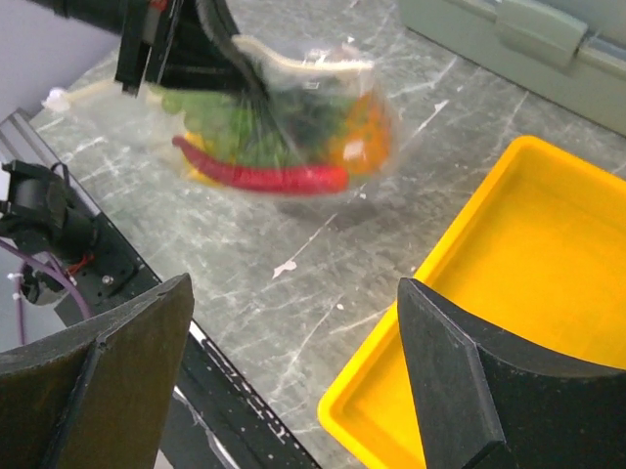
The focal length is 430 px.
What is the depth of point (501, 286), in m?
0.465
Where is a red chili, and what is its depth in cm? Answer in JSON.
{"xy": [314, 180], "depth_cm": 36.7}
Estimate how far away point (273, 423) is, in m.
0.459
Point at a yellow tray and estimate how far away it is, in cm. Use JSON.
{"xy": [570, 258], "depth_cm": 46.1}
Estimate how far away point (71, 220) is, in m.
0.528
